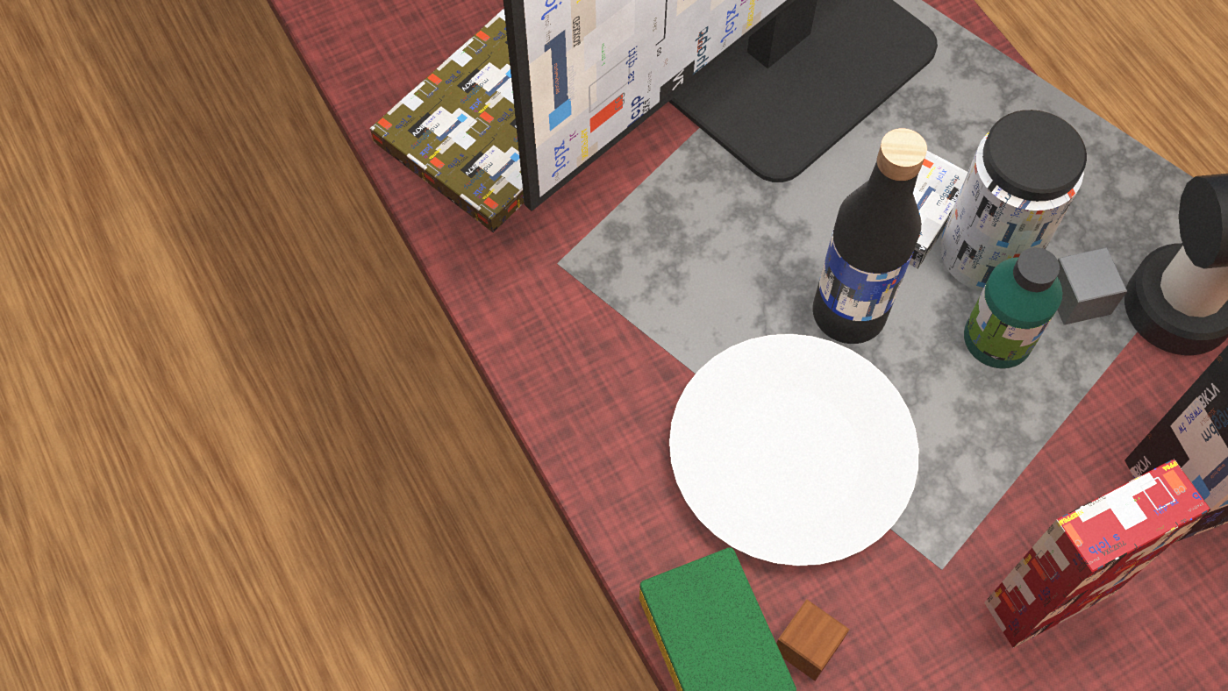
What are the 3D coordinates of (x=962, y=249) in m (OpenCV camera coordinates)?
(0.273, -0.075, 1.098)

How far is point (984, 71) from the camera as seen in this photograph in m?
1.230

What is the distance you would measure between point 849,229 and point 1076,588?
0.943 ft

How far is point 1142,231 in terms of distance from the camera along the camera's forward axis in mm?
1159

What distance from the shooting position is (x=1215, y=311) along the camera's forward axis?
108.3cm

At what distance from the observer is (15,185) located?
6.489ft

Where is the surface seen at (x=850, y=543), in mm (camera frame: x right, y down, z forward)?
(172, 144, 1020)

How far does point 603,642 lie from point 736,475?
0.694 m

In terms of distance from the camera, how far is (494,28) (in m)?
1.223

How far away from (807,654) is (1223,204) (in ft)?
1.388

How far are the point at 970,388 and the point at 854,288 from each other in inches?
5.54

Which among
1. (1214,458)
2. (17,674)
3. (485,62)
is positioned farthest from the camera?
(17,674)

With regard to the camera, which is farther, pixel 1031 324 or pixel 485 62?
pixel 485 62

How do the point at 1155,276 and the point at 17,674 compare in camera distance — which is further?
the point at 17,674

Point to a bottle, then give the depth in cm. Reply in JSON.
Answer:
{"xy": [1014, 309], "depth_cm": 102.8}

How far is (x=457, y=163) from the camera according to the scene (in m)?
1.161

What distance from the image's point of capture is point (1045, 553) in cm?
88.9

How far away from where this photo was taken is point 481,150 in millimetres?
1167
